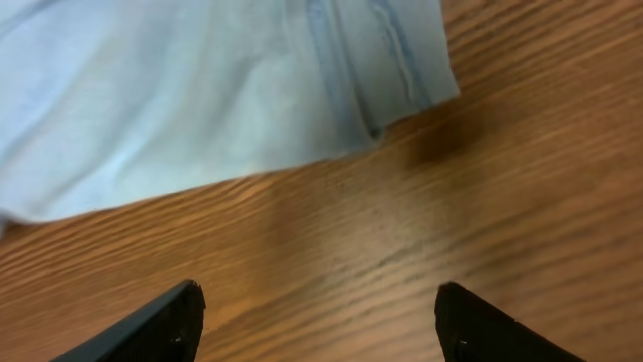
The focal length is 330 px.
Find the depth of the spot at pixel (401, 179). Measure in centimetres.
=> 13.5
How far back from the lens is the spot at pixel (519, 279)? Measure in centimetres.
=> 14.2
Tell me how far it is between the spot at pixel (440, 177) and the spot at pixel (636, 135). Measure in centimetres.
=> 6.9
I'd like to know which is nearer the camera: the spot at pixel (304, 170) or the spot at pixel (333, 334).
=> spot at pixel (304, 170)
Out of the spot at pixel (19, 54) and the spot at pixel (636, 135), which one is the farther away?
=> spot at pixel (19, 54)
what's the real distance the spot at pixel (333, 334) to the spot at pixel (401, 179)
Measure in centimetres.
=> 9.0
